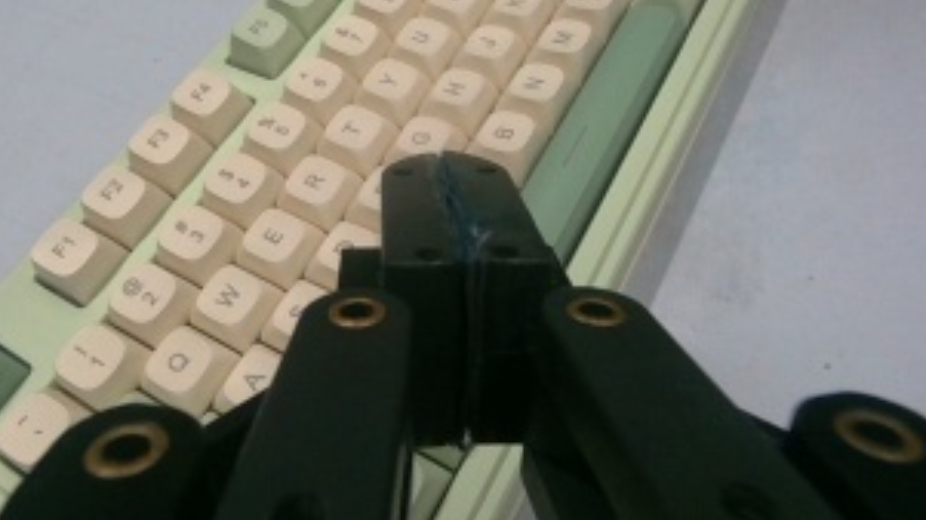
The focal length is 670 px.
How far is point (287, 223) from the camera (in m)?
0.168
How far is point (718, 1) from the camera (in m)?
0.194
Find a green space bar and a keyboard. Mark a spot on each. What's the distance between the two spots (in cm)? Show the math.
Green space bar: pixel (573, 173), depth ≈ 16.3 cm
Keyboard: pixel (499, 23), depth ≈ 19.7 cm
Difference across the image ≈ 5.1 cm
Depth difference = 19.7 − 16.3 = 3.4 cm
Distance = √(difference across the image² + depth difference²) = √(5.1² + 3.4²) = 6.1 cm
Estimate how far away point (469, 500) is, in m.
0.134
